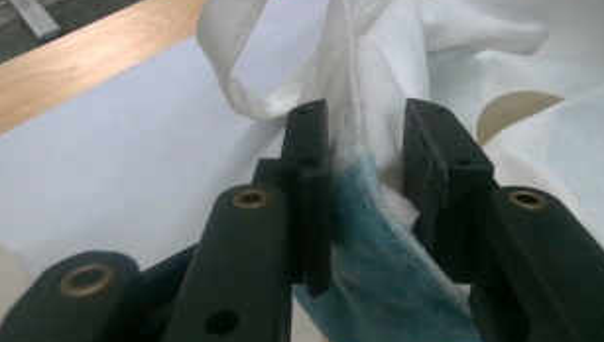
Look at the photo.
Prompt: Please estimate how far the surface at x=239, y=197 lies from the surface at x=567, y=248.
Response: 0.056 m

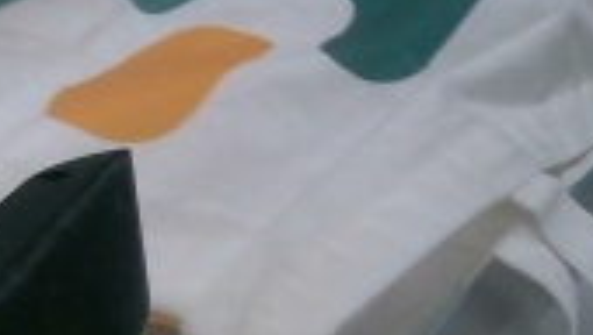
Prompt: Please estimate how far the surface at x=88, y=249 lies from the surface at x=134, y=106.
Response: 0.208 m

